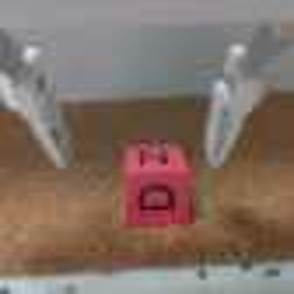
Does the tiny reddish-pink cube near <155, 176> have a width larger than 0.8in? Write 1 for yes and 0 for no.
1

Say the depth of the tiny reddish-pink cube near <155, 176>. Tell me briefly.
In camera coordinates, the tiny reddish-pink cube near <155, 176> has a depth of 19.0cm.

